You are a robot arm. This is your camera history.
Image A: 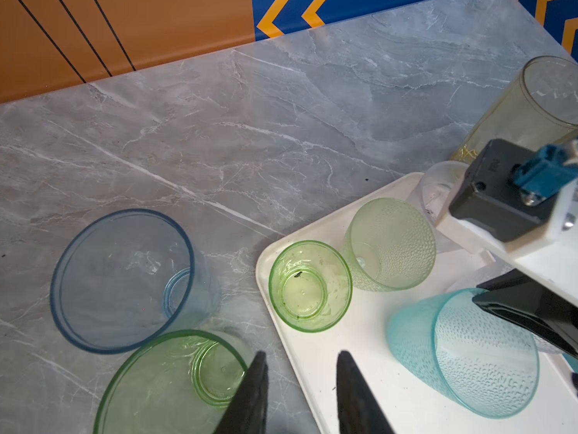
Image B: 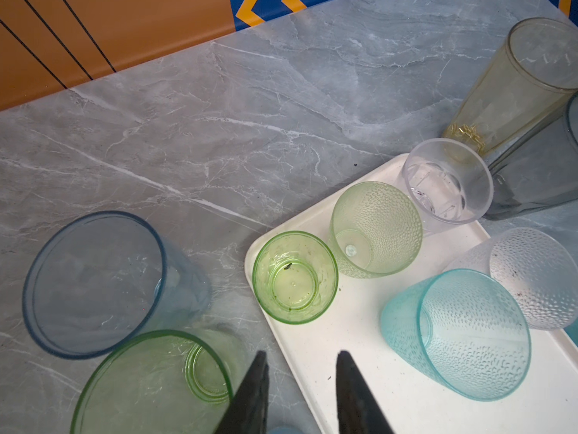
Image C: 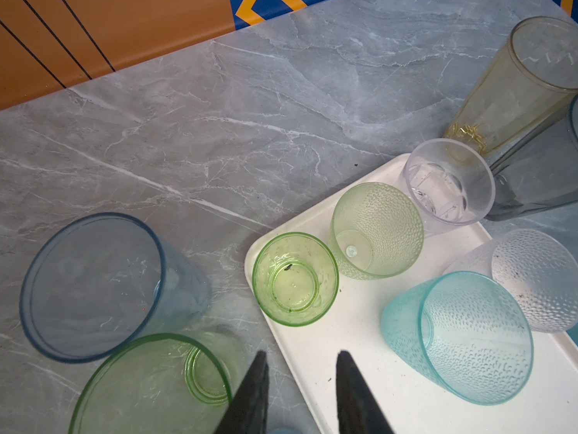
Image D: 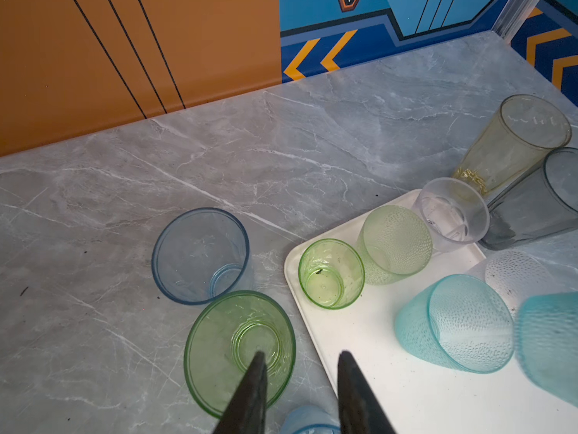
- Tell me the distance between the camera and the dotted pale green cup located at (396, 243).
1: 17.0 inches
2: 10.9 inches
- 2
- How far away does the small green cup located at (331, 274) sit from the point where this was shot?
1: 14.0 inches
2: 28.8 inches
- 1
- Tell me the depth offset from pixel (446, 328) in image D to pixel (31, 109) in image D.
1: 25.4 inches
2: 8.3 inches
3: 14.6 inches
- 2
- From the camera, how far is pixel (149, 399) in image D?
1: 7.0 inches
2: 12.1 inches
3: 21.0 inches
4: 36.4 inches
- 2
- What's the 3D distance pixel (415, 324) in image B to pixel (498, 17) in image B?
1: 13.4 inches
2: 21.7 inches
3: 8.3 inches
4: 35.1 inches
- 2
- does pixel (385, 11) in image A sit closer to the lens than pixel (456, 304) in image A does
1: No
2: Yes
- 1
